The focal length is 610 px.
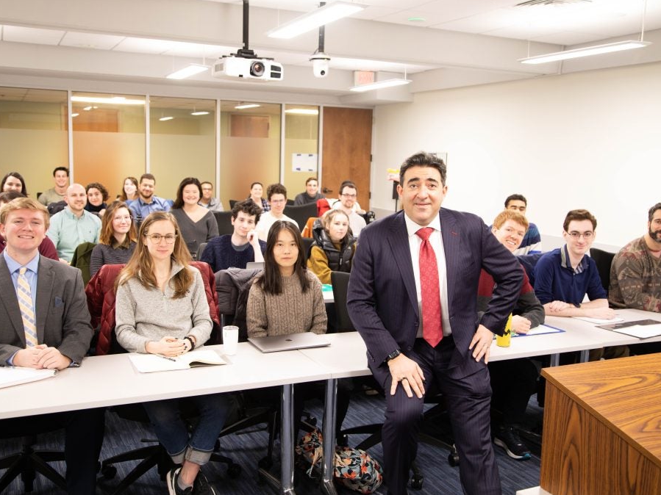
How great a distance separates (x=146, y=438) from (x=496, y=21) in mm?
5002

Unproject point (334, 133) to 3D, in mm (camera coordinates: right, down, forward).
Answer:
(67, -2086, 11106)

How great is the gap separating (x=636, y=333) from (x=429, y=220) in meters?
1.51

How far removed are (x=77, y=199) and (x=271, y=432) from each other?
2801mm

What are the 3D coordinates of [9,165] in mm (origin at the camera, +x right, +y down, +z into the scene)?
(-4701, -1202, 8887)

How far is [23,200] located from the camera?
8.42 ft

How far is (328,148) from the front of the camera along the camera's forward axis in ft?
36.4

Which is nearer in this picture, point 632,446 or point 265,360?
point 632,446

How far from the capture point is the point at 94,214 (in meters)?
5.45

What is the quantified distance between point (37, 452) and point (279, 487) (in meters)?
1.13

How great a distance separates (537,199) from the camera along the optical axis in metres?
7.65

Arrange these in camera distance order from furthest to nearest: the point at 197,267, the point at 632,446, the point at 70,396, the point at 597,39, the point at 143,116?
the point at 143,116 → the point at 597,39 → the point at 197,267 → the point at 70,396 → the point at 632,446

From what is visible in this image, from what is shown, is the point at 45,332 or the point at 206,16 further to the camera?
the point at 206,16

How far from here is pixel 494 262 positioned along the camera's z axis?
103 inches

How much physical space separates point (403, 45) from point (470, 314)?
4.58 meters

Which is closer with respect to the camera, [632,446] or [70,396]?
[632,446]

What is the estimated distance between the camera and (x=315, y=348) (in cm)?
287

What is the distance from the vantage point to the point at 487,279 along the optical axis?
10.7ft

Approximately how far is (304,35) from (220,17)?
92cm

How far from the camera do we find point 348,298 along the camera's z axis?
2.63m

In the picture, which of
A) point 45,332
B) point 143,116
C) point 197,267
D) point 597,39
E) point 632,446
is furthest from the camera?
point 143,116

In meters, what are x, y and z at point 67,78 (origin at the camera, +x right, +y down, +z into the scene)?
(-3.87, -2.49, 8.93)

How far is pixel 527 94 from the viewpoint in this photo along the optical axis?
7.76 metres
